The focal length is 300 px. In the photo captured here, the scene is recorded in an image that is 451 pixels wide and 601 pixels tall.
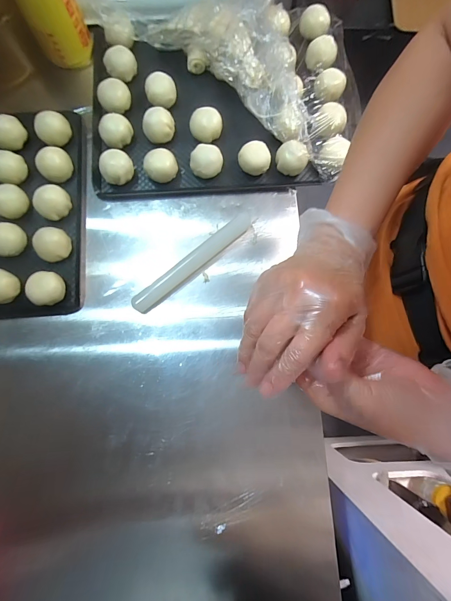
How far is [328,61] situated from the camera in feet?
1.709

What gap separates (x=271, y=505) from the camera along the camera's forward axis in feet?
2.497

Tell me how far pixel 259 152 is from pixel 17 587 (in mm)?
963

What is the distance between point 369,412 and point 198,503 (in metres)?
0.840

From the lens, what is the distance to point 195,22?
0.495 m

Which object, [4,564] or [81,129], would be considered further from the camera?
[4,564]

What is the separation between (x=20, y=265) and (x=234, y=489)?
820mm

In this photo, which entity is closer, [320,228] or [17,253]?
[320,228]

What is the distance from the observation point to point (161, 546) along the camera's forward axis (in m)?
0.744

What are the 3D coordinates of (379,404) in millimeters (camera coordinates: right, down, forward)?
(98, 66, 192)

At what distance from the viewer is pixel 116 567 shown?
0.695 meters

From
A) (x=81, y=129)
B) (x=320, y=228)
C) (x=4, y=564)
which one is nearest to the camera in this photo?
(x=320, y=228)

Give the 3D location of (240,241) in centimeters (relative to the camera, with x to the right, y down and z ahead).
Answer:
(2.3, -9.4, 48.3)

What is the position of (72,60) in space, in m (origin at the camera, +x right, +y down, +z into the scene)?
(-0.277, -0.435, 0.548)

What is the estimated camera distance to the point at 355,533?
0.629 metres

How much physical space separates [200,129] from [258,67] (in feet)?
0.441

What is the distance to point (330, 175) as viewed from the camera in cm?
48.4

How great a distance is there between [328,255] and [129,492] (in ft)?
3.377

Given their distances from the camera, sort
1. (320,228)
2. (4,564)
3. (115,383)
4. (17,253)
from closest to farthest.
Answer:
(320,228)
(17,253)
(4,564)
(115,383)

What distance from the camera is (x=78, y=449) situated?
3.409 feet

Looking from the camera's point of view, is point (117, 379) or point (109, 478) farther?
point (117, 379)

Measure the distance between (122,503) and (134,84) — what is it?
3.570ft

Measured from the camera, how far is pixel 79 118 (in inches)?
20.81
